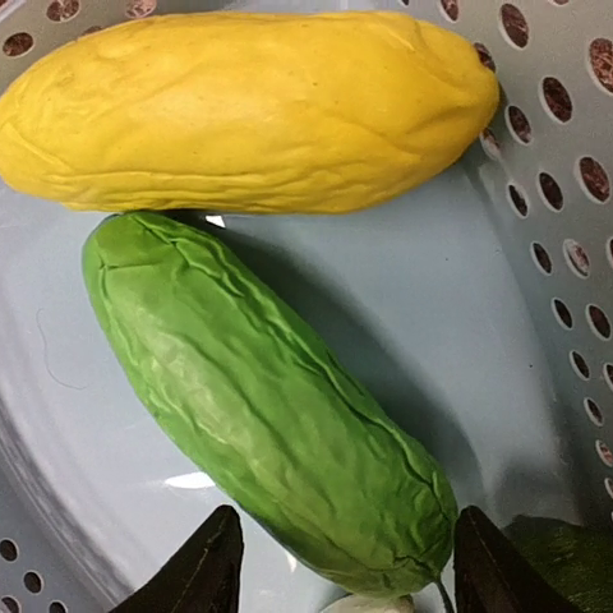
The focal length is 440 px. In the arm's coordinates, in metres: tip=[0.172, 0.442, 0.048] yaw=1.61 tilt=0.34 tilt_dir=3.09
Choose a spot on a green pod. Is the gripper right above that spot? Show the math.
Green pod: at (244, 386)
Where the gripper would land: (348, 529)
Gap right in the image ≈ -0.020 m
Gap up in the image ≈ 0.037 m
Image right, in the arm's axes = (cos(yaw), sin(yaw)) = (cos(1.61), sin(1.61)) = (-0.039, 0.999)
Image up, in the arm's axes = (-sin(yaw), cos(yaw)) = (-0.999, -0.039)
Move = gap right · image right + gap up · image up = -0.020 · (-0.039, 0.999) + 0.037 · (-0.999, -0.039) = (-0.036, -0.021) m
Goal = tip + move = (0.172, 0.442) + (-0.036, -0.021) = (0.136, 0.421) m
Distance to move = √((-0.036)² + (-0.021)²) = 0.042 m
Lined up (within 0.02 m)? 0.042 ≥ 0.02, so no
